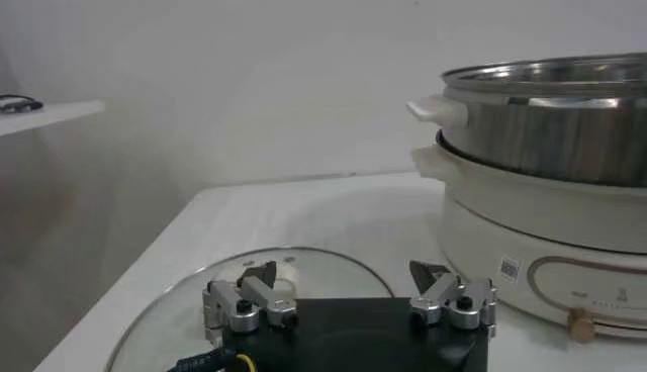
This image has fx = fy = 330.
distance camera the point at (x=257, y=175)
It's about 727mm away.
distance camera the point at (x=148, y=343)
It's about 331mm away.
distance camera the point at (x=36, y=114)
It's about 460mm away.
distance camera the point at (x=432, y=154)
It's about 367mm away.
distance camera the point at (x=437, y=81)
It's about 651mm away.
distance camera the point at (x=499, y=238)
It's about 306mm away.
